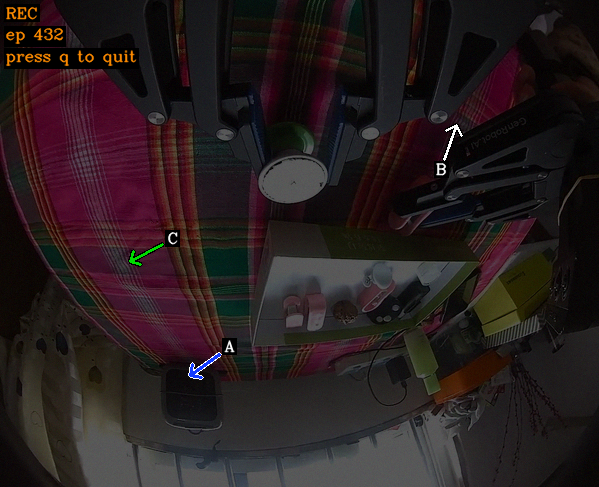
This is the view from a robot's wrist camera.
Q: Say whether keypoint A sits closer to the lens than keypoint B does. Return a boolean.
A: False
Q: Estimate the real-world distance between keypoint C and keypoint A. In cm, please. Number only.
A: 28.9
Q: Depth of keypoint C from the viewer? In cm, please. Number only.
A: 16.2
